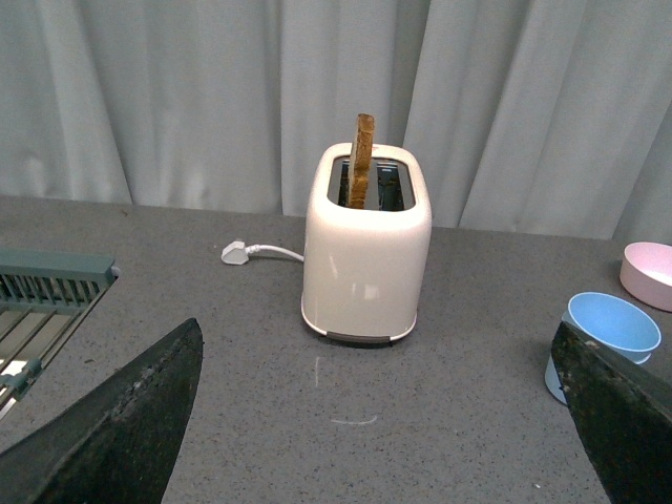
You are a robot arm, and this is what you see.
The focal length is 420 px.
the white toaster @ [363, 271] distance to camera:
417 millimetres
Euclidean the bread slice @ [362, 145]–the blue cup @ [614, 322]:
314 millimetres
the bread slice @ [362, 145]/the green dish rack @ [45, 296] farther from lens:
The green dish rack
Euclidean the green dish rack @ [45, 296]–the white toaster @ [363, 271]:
484 millimetres
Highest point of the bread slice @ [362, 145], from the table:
236 millimetres
